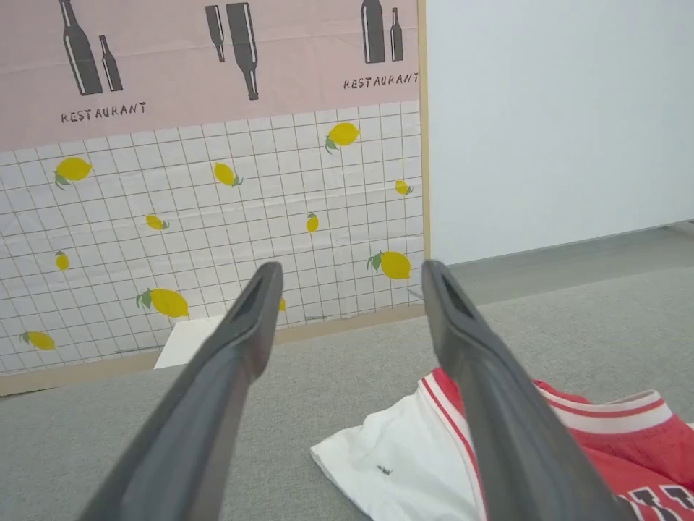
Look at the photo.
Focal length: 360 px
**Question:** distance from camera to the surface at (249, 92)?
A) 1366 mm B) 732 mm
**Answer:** B)

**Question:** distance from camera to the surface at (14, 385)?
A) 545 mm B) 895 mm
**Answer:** B)

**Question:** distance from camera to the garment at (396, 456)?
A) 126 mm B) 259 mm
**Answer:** B)

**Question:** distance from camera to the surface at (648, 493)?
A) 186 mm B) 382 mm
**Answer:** A)

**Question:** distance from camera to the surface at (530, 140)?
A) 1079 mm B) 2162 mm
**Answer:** A)

